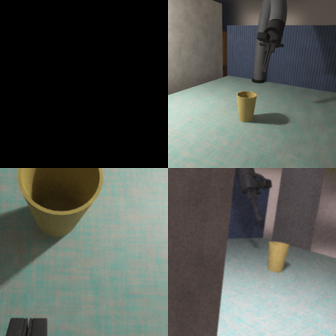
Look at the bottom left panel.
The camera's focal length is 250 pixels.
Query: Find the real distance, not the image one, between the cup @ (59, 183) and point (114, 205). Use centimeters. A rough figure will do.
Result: 8cm
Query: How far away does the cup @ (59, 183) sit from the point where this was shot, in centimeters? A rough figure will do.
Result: 26cm
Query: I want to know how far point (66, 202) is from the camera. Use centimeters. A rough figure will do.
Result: 29cm
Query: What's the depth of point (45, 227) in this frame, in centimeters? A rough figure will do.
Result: 25cm
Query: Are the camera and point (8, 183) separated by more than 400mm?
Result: no
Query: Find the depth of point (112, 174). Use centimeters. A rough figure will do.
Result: 31cm
